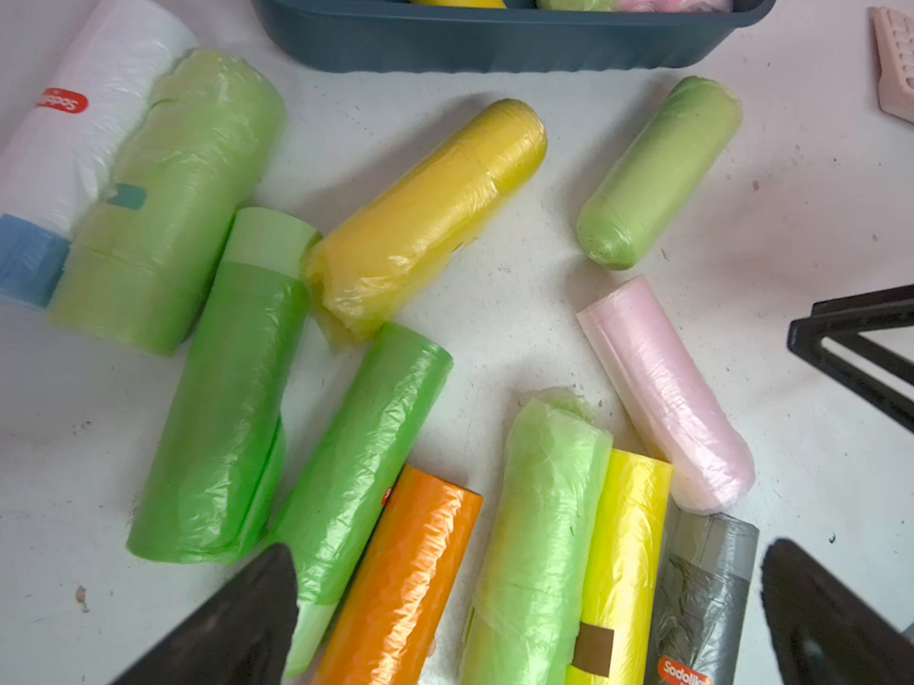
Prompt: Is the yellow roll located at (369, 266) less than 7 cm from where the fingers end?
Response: No

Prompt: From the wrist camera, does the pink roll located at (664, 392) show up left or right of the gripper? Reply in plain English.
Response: To center on the pink roll located at (664, 392), the arm must translate right.

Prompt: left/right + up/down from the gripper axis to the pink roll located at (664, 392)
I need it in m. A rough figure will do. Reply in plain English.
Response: Aligning the claw with the pink roll located at (664, 392) in the gripper's frame takes 0.08 m to the right and 0.08 m down.

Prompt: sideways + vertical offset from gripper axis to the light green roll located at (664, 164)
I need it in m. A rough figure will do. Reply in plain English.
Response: The in-plane displacement from the gripper axis to the light green roll located at (664, 164) amounts to 0.09 m to the right and 0.03 m up.

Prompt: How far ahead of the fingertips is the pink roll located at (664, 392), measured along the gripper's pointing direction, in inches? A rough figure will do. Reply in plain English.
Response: For the fingertips to be even with the pink roll located at (664, 392), the arm must advance 6 in.

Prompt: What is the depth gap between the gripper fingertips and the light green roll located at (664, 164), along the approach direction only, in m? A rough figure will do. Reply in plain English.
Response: The along-axis distance from the fingertips to the light green roll located at (664, 164) works out to 0.24 m.

